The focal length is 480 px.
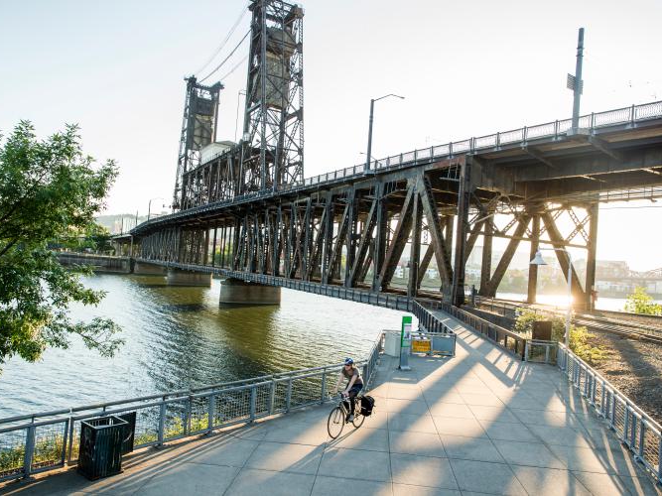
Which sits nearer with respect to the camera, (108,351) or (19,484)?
(19,484)

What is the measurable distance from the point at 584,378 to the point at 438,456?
731cm

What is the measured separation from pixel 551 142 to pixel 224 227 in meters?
57.5

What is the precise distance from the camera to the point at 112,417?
29.4 feet

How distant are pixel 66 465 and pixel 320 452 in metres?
4.75

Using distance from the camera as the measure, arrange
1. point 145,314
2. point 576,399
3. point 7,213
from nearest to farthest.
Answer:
point 7,213
point 576,399
point 145,314

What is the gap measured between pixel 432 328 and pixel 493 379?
287 inches

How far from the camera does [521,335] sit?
63.6ft

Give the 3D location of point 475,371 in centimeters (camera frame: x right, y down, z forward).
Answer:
(503, 429, 1666)

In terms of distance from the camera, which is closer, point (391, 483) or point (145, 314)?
point (391, 483)

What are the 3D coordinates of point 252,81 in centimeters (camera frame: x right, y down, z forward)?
(-1185, -2513, 7240)

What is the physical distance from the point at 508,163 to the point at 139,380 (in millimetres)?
25573

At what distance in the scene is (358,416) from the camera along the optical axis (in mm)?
11400

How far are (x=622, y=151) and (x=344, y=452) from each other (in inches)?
914

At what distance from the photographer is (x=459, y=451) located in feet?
32.5

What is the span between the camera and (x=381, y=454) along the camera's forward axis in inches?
379

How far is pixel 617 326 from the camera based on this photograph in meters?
25.4

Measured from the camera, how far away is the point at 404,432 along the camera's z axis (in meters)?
10.9

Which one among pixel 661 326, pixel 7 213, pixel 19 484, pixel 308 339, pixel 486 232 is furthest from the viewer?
pixel 308 339

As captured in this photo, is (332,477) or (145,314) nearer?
(332,477)

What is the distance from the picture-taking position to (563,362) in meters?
17.3

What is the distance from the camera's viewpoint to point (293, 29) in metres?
71.8

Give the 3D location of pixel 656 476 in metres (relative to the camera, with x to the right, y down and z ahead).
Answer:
(5.92, 4.16, 8.74)
